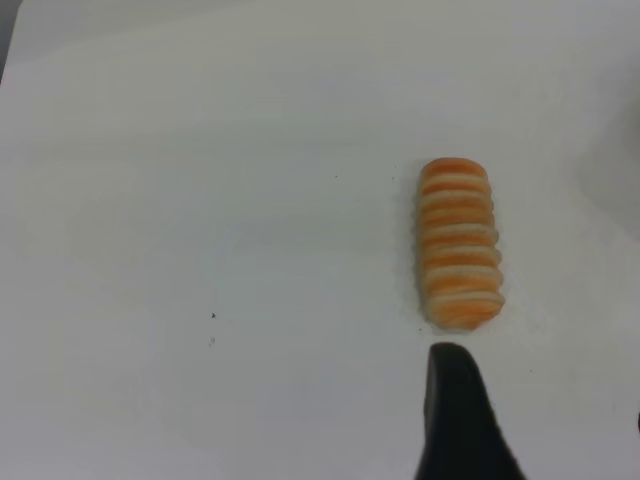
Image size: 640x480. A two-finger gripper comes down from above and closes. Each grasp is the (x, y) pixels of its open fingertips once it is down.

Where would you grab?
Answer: [[404, 245], [506, 246]]

